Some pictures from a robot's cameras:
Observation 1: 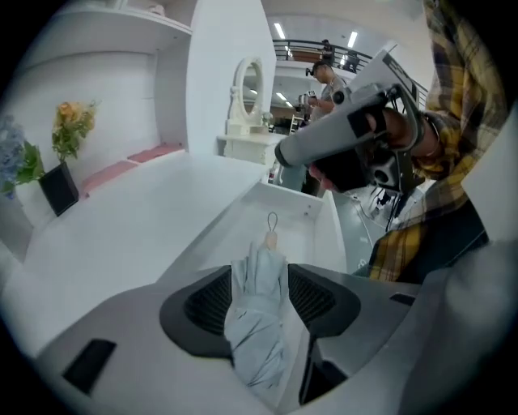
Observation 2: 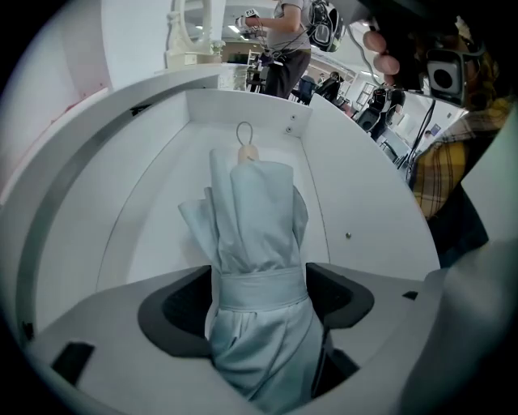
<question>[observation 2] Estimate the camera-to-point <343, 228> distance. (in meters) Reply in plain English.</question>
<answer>Relative to the camera, point <343, 228> sits at a depth of 0.121 metres.</answer>
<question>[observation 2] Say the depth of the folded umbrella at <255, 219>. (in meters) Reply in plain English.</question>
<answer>In camera coordinates, the folded umbrella at <255, 219> has a depth of 0.085 metres.</answer>
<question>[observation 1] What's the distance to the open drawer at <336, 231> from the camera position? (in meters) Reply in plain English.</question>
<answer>The z-distance from the camera to the open drawer at <336, 231> is 0.208 metres.</answer>
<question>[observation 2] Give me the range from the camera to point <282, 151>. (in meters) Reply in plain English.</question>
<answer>Point <282, 151> has a depth from the camera of 0.227 metres.</answer>
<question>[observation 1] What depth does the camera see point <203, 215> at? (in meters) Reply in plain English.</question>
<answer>Looking through the camera, point <203, 215> is about 0.176 metres away.</answer>
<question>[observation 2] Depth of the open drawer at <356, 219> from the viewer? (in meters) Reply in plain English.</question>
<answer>The distance from the camera to the open drawer at <356, 219> is 0.105 metres.</answer>
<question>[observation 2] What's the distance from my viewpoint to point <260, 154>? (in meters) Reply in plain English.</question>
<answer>The estimated depth of point <260, 154> from the camera is 0.213 metres.</answer>
